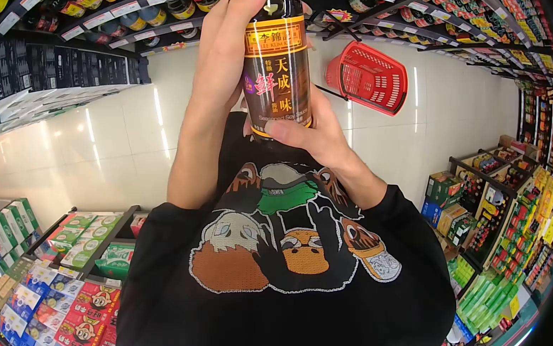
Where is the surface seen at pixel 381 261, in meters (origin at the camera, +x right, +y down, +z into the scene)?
(0.131, 0.108, 0.230)

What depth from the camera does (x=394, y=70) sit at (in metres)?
1.02

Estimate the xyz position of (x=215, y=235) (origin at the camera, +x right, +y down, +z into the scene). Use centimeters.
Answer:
(-7.2, 7.7, 25.1)

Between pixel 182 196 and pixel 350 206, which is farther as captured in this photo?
pixel 350 206

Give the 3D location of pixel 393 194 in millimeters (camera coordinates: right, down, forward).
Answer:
(210, 41, 349)

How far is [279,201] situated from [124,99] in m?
1.32

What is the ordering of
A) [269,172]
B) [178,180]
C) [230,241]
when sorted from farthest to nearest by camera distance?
[269,172] > [178,180] > [230,241]

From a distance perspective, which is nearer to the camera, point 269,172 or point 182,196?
point 182,196

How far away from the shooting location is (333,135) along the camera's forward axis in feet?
0.78

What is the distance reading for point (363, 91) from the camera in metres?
1.25

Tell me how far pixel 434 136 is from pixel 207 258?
77.22 inches

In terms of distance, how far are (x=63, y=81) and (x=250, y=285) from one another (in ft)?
2.67

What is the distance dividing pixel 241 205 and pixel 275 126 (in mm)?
137

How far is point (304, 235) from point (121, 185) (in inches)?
64.46

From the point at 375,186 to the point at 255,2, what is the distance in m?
0.30

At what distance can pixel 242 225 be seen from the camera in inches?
10.60

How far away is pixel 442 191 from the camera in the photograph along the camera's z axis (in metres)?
1.48

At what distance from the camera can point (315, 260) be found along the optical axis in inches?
8.78

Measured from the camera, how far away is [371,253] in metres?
0.24

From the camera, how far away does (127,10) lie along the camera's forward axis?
0.38m

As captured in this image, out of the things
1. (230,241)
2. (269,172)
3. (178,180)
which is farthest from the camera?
(269,172)

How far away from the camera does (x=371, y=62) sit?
1046 mm

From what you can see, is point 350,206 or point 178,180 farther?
point 350,206
